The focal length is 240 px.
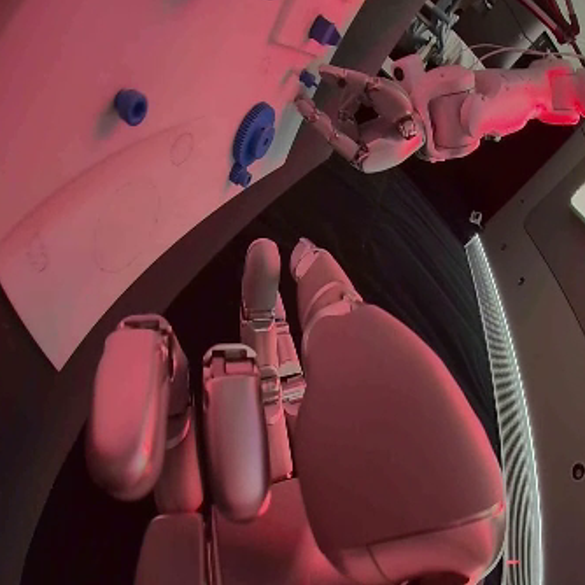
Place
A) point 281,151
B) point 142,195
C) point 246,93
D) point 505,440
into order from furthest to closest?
1. point 505,440
2. point 281,151
3. point 246,93
4. point 142,195

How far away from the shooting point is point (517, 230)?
1833mm

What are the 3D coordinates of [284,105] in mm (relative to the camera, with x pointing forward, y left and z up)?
(275, 16, 193)

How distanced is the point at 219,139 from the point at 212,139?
11mm

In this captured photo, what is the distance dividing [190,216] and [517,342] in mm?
2379

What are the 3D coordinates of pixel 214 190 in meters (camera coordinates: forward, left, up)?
(0.252, 0.088, 0.092)

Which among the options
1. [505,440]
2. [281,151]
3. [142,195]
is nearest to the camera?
[142,195]

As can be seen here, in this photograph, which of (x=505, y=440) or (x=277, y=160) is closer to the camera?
(x=277, y=160)

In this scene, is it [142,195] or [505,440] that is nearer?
[142,195]

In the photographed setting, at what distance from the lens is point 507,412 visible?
121.4 centimetres

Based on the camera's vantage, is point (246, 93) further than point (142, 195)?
Yes

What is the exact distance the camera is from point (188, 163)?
187 millimetres

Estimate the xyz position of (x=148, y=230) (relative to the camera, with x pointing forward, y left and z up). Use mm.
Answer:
(185, 125, 45)

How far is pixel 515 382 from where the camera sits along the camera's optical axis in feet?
4.151

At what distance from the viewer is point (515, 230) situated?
1858 millimetres

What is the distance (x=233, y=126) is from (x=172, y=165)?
0.074m

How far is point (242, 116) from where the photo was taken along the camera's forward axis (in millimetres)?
215

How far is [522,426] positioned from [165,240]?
2135 millimetres

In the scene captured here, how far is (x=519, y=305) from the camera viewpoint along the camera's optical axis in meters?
1.516

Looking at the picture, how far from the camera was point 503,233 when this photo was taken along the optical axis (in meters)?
2.030

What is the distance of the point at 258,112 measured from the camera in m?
0.223

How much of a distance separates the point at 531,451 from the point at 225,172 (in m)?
2.072

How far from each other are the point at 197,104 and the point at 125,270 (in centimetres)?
12.1
